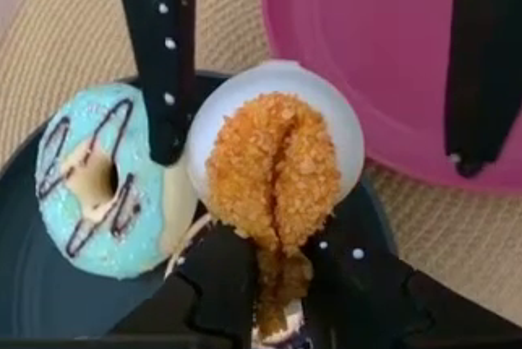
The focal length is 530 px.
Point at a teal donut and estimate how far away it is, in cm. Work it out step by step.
Location: (114, 234)
Edge pixels: (62, 108), (154, 267)
Span in pixels = sqrt((154 - 62)^2 + (267 - 108)^2) = 184 px
Physical span ≈ 8.0 cm
Distance = focal length * physical span / span in pixels = 530 * 8.0 / 184 = 23.0 cm
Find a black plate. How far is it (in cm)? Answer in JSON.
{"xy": [28, 296], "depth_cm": 24.8}
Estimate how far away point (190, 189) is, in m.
0.215
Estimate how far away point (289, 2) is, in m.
0.253
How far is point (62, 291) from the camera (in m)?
0.248
